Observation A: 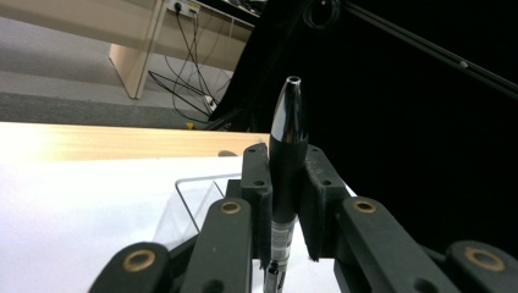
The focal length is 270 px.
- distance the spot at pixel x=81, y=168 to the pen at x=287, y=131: 31.4 cm.
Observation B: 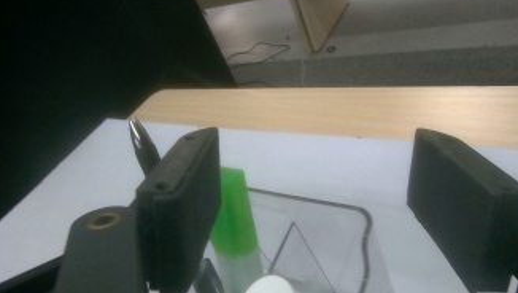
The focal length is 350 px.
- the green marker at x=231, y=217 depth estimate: 16.0 cm.
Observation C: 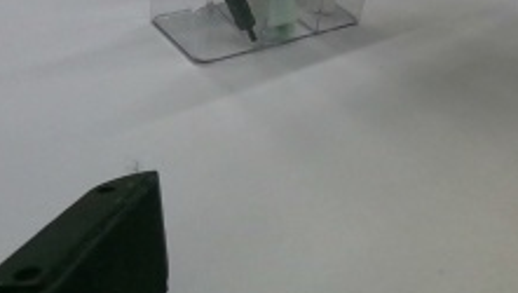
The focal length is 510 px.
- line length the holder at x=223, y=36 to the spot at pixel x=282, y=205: 11.2 cm.
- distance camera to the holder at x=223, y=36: 28.1 cm.
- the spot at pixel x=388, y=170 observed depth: 23.5 cm.
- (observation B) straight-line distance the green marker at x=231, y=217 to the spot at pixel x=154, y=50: 116.3 cm.
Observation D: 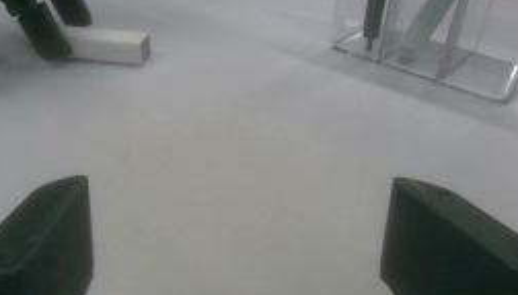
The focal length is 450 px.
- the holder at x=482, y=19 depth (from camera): 27.7 cm.
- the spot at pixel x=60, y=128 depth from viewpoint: 26.9 cm.
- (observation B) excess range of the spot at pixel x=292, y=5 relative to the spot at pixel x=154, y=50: 35.0 cm.
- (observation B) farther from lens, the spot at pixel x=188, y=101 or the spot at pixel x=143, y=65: The spot at pixel x=143, y=65.
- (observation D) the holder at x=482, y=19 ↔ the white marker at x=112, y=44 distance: 24.1 cm.
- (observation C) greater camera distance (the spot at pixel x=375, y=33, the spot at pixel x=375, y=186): The spot at pixel x=375, y=33.
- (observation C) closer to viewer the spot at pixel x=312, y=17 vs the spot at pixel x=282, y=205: The spot at pixel x=282, y=205.
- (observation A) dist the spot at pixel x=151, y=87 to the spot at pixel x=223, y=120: 75.9 cm.
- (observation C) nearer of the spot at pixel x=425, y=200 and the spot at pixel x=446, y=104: The spot at pixel x=425, y=200.
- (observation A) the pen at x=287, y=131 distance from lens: 8.4 cm.
